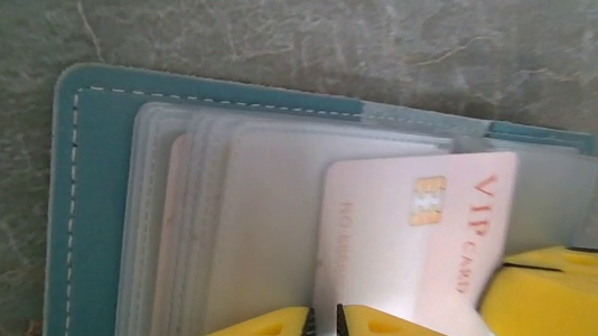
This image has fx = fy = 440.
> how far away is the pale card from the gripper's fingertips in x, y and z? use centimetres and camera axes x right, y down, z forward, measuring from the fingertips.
[2.0, -2.0, 0.5]
